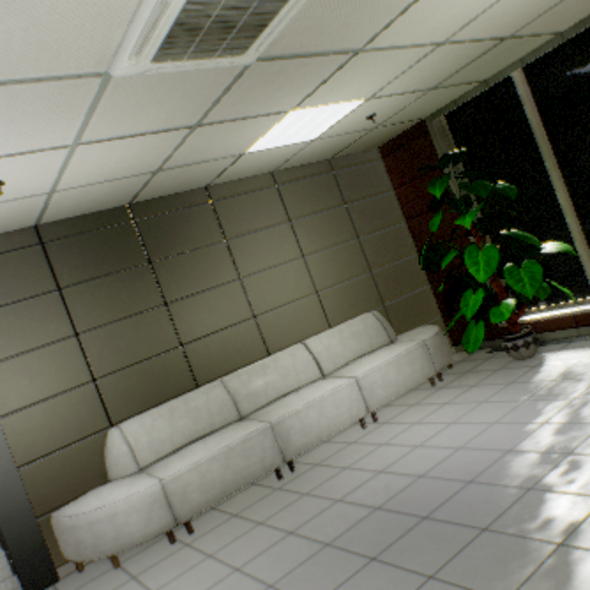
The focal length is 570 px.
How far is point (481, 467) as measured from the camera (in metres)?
4.28

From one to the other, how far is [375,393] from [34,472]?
3.62 meters

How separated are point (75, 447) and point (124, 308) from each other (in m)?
1.49

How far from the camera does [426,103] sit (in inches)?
270

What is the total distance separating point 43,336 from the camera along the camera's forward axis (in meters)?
5.57

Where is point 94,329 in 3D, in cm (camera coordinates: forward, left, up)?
(584, 208, -36)

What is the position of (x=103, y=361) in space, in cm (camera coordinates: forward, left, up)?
(583, 198, -68)

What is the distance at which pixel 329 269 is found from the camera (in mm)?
7589

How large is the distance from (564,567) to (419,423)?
306cm

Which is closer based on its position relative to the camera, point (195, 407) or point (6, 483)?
point (6, 483)

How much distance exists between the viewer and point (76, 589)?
487 centimetres

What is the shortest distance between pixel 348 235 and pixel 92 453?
430 cm

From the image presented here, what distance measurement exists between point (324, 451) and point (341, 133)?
3680 mm

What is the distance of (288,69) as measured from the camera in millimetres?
4183

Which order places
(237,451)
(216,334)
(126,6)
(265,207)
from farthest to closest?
1. (265,207)
2. (216,334)
3. (237,451)
4. (126,6)

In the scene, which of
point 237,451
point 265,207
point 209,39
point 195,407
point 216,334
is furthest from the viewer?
point 265,207

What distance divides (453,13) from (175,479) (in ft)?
14.8

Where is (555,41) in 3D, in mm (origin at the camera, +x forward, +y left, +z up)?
(6081, -2791, 2720)

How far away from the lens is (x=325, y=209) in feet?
25.4

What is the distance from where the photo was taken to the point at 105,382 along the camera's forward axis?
5.80 meters

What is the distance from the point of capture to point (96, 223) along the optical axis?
6.06 metres

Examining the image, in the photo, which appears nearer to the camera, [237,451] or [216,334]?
[237,451]

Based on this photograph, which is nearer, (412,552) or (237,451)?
(412,552)
